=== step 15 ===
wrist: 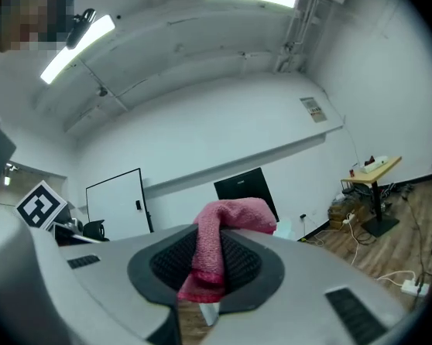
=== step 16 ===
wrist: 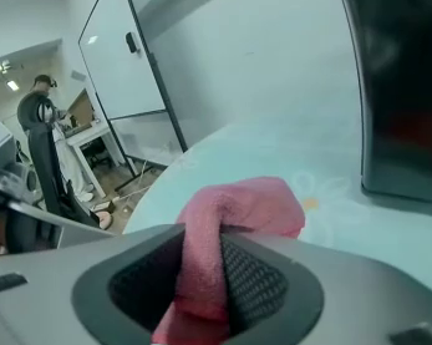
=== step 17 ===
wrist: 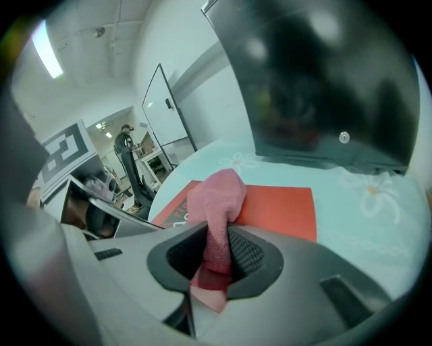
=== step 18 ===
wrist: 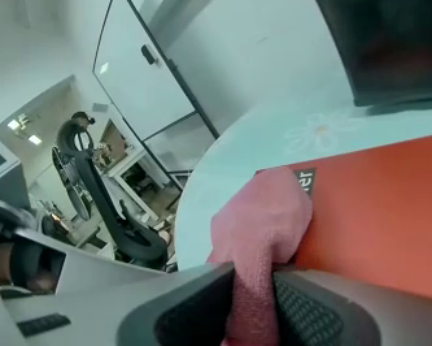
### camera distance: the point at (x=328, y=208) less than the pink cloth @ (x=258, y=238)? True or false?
False.

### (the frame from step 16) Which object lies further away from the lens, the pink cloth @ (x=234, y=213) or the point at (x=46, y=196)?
The point at (x=46, y=196).

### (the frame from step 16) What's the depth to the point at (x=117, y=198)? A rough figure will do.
6ft.

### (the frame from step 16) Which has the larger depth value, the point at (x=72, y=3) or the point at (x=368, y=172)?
The point at (x=72, y=3).

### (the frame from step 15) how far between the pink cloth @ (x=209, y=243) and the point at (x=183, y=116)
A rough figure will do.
6ft.

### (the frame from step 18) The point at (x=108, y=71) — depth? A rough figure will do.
5ft.

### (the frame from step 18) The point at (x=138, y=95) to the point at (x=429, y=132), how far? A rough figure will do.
5ft.

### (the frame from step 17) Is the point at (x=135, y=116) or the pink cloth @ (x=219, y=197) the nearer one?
The pink cloth @ (x=219, y=197).

